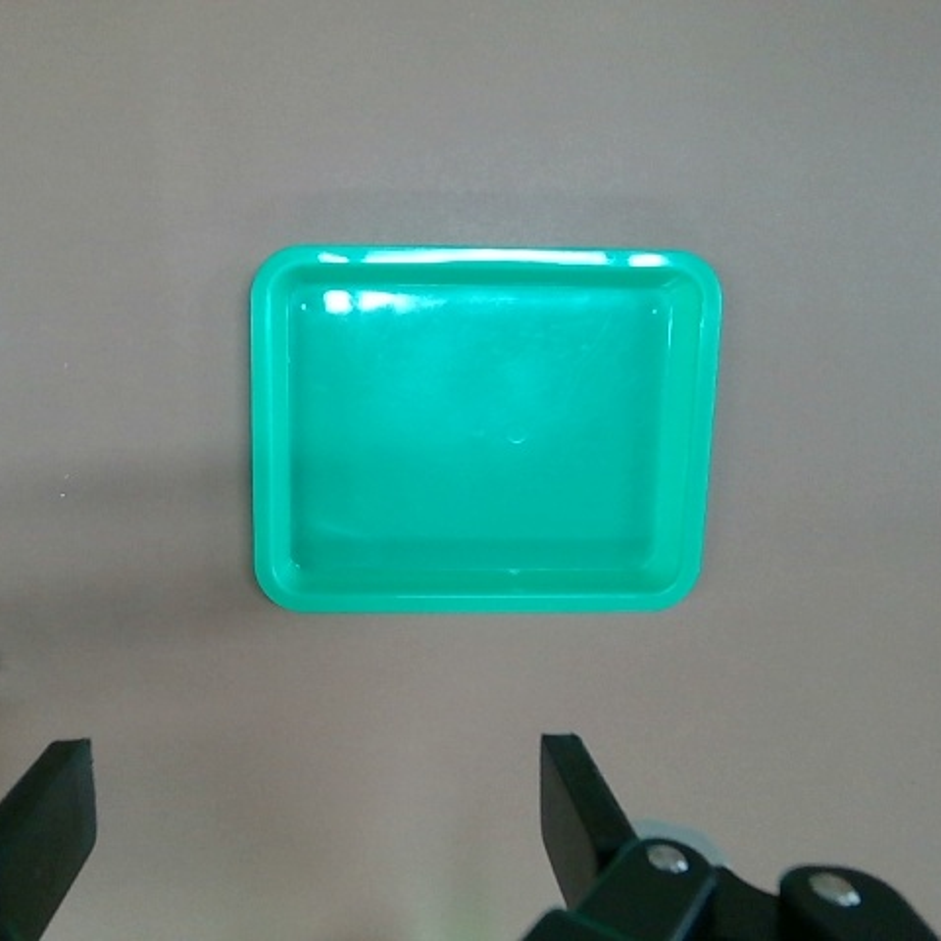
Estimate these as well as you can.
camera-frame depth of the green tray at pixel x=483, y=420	0.570 m
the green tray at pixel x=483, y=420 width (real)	0.333 m
